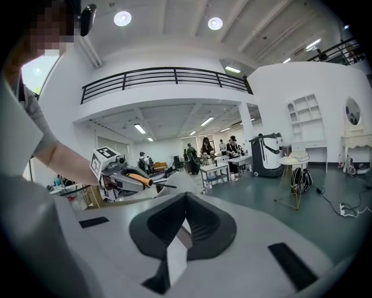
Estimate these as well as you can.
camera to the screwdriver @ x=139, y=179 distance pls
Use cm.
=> Estimated at 21 cm.
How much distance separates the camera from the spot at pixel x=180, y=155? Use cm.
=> 589 cm or so.
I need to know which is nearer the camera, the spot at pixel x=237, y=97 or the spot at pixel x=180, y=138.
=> It looks like the spot at pixel x=237, y=97 is nearer.
